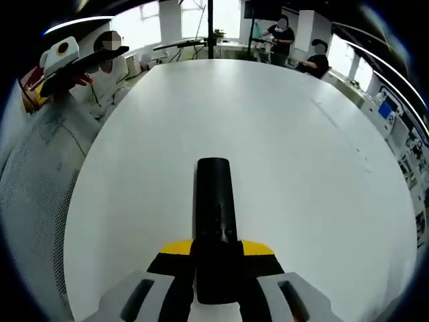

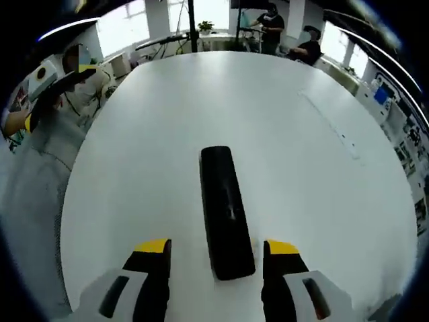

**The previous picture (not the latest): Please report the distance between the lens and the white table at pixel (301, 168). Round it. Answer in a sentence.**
The white table at pixel (301, 168) sits 18 cm from the camera.

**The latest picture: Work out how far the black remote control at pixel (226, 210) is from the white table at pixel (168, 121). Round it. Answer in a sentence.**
The white table at pixel (168, 121) lies at a distance from the black remote control at pixel (226, 210) of about 18 cm.

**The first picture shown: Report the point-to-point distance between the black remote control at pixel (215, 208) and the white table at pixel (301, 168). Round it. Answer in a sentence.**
The real-world distance between the black remote control at pixel (215, 208) and the white table at pixel (301, 168) is approximately 14 cm.

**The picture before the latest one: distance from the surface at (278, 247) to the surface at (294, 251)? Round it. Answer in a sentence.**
In the real scene, the surface at (278, 247) and the surface at (294, 251) are separated by 2 cm, point to point.

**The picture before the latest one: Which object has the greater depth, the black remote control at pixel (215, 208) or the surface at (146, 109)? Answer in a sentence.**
In terms of distance to the camera, between the black remote control at pixel (215, 208) and the surface at (146, 109) the larger belongs to the surface at (146, 109).

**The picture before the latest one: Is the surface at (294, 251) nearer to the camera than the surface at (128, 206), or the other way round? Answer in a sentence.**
When the surface at (128, 206) and the surface at (294, 251) are compared by distance to the camera, the closer is the surface at (294, 251).

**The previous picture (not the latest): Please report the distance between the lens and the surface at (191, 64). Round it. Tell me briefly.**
The surface at (191, 64) is at a depth of 49 cm.

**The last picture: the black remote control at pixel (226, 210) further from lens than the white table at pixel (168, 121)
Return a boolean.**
false

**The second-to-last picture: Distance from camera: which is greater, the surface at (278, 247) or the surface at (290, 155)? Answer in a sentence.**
Of the surface at (278, 247) and the surface at (290, 155), the one sitting further away is the surface at (290, 155).

